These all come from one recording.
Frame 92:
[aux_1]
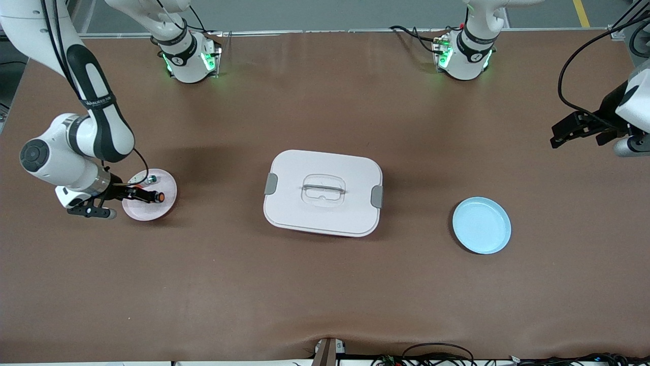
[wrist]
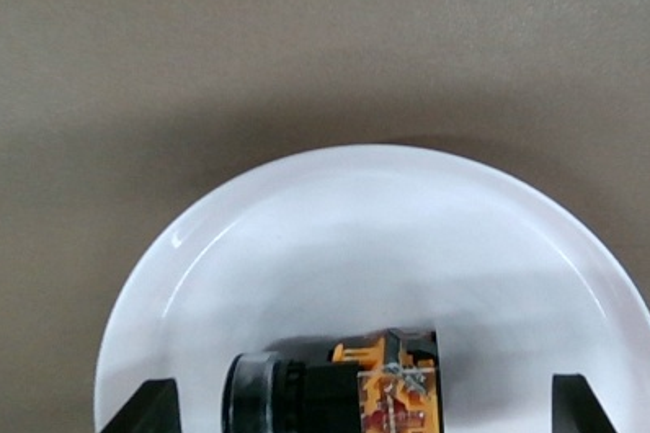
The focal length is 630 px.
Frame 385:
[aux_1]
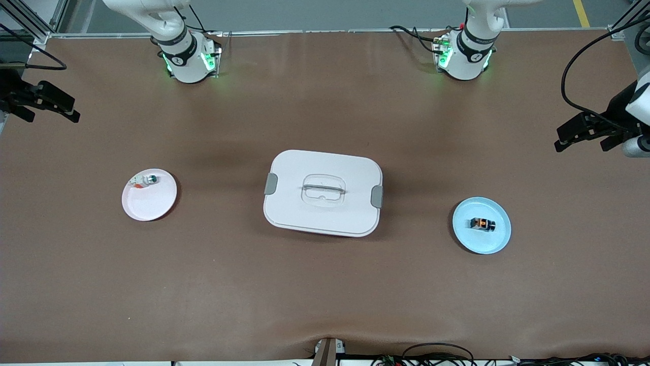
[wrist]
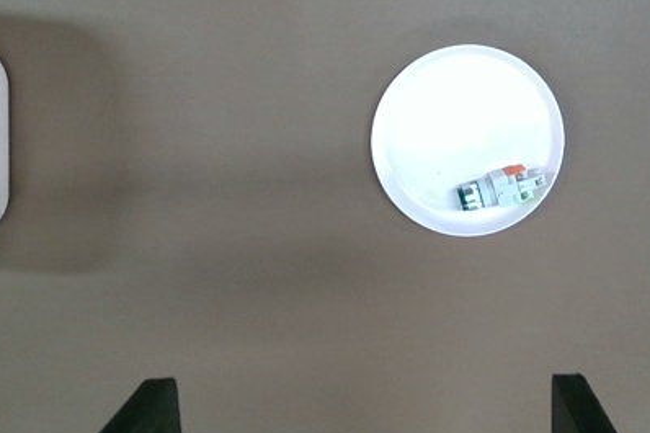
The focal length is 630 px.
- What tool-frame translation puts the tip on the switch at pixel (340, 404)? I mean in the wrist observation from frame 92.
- 0.4 inches left, 0.7 inches down and 0.9 inches forward.
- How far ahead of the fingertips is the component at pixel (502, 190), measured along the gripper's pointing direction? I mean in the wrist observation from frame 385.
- 17.2 inches.
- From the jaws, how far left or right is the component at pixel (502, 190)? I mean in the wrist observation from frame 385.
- 4.1 inches right.
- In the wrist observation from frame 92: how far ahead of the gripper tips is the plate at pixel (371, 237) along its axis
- 1.7 inches.
